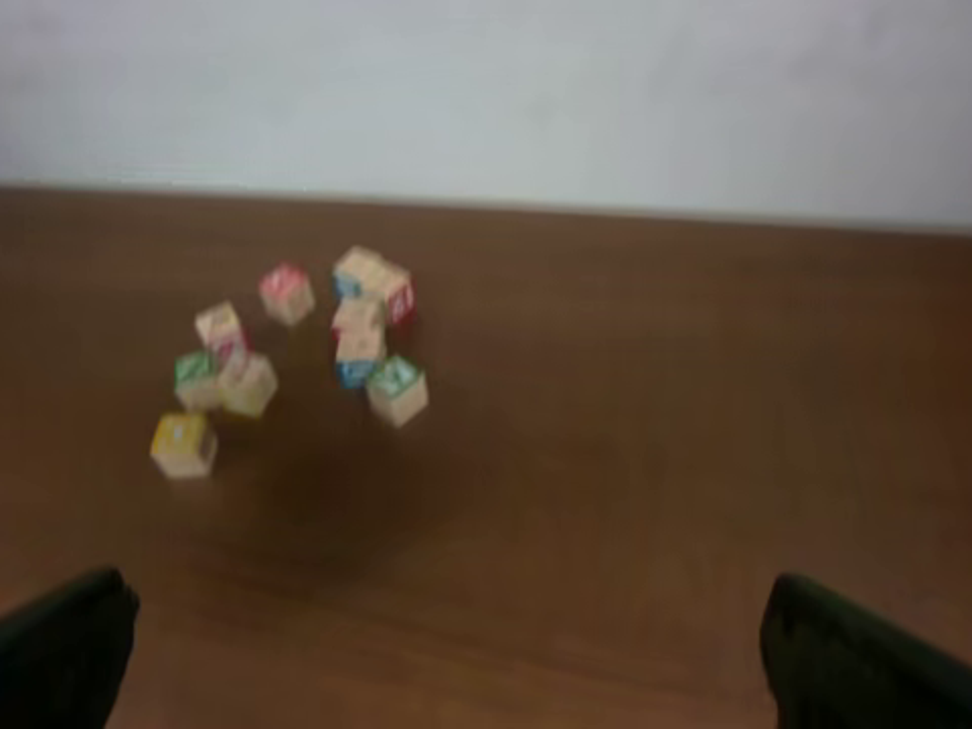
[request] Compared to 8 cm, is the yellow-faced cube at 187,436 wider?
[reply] no
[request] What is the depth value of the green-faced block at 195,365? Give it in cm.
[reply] approx. 48.4 cm
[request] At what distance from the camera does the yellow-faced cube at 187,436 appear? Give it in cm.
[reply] approx. 44.0 cm
